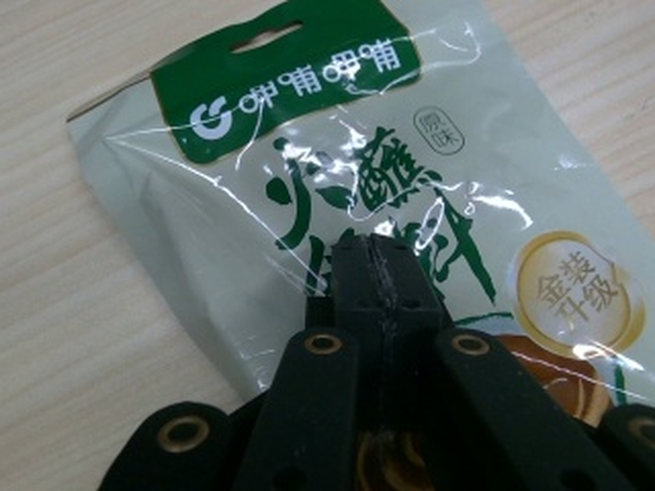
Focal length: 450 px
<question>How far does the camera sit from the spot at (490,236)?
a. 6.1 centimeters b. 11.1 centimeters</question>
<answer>b</answer>
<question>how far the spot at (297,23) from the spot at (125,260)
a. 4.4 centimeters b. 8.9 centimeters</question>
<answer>b</answer>
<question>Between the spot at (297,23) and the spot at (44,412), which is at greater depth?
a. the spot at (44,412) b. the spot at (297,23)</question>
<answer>b</answer>
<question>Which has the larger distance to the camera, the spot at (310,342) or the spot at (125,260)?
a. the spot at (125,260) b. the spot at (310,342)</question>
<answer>a</answer>
